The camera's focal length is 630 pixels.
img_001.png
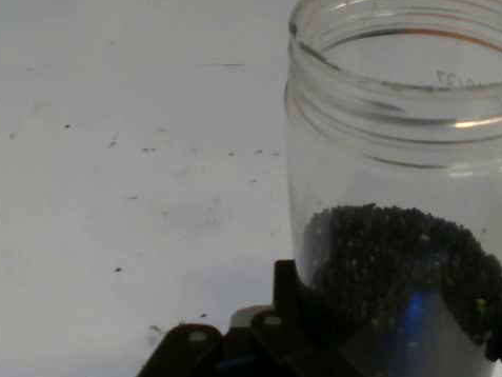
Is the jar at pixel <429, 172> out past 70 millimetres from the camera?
Yes.

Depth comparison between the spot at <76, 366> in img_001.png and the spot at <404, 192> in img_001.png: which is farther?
The spot at <76, 366> in img_001.png.

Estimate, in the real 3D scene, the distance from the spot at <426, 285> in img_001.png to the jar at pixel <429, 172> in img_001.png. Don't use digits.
Twenty-eight millimetres.

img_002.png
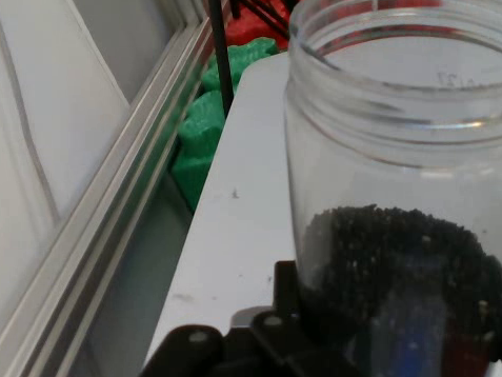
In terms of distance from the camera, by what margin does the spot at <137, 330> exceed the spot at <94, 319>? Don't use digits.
Two hundred thirty-two millimetres.

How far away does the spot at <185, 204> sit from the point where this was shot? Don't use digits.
One thousand one hundred millimetres.

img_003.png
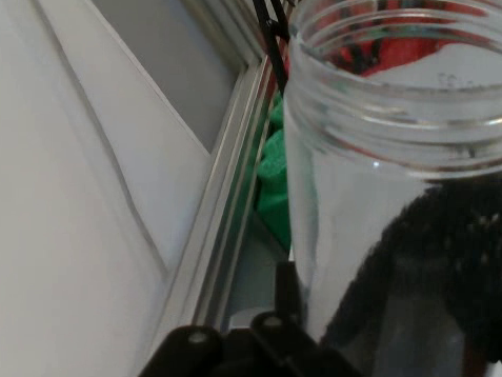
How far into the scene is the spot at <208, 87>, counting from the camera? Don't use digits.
One thousand one hundred twelve millimetres.

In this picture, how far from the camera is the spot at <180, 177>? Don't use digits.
Nine hundred thirty-one millimetres.

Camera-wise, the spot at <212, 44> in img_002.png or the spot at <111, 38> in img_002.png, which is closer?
The spot at <111, 38> in img_002.png.

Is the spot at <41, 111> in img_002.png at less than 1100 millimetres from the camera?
Yes.

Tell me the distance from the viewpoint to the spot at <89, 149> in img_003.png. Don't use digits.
Seven hundred ninety millimetres.

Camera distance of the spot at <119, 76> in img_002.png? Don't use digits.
Nine hundred forty-eight millimetres.

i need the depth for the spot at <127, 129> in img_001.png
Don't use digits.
Four hundred forty-two millimetres.

